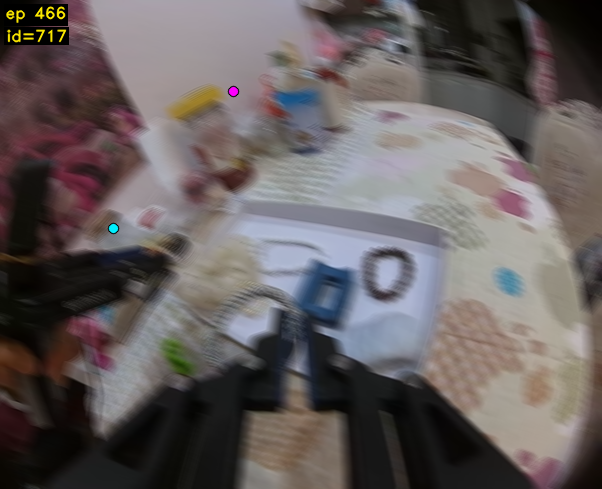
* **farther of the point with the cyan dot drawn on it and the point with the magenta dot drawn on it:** the point with the magenta dot drawn on it
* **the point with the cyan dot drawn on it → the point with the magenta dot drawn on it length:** 56.5 centimeters
